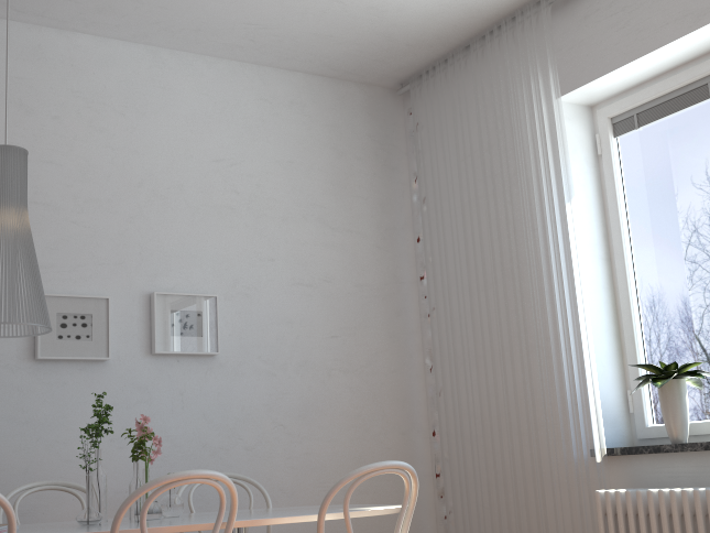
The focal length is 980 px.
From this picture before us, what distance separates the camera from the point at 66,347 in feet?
13.1

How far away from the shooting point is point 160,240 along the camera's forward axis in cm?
438

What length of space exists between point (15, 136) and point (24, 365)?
38.9 inches

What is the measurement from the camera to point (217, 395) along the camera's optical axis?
437 centimetres

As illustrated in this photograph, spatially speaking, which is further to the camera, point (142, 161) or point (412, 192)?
point (412, 192)

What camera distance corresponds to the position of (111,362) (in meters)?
4.14

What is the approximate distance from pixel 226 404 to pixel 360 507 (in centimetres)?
117

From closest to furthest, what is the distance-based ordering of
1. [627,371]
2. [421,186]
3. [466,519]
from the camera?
[627,371] < [466,519] < [421,186]

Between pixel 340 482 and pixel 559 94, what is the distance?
2.14 metres

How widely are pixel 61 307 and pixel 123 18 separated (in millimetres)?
1313

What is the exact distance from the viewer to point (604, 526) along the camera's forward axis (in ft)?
12.1

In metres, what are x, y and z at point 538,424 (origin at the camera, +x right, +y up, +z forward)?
(0.78, -0.67, 4.21)

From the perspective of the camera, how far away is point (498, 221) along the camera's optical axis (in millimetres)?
4484

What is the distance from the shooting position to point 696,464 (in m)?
3.64

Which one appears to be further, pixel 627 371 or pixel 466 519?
pixel 466 519

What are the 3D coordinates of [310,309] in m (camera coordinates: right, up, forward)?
(-0.22, -0.21, 4.74)

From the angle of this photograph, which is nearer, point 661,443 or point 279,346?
point 661,443

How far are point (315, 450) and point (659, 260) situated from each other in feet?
5.78

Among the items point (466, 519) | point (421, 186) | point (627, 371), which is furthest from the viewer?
point (421, 186)

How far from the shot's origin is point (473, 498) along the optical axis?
4.55m

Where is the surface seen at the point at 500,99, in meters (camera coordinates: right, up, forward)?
(0.66, 0.76, 4.52)

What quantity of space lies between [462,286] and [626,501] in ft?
4.55

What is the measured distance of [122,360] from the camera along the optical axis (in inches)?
164
